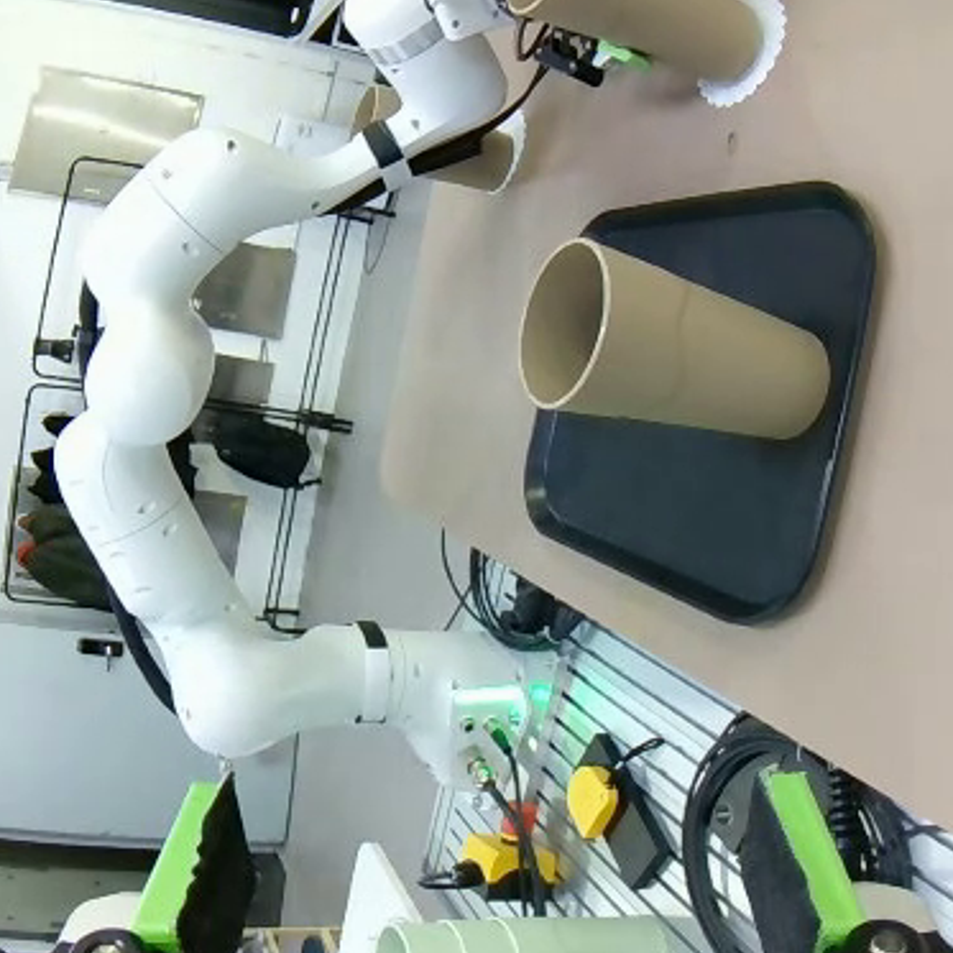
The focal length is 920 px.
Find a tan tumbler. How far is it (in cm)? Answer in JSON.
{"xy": [624, 338], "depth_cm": 41.4}
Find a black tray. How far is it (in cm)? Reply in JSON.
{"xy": [714, 517], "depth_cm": 57.0}
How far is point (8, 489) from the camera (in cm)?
396.4
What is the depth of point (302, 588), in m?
4.493
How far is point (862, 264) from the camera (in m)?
0.456
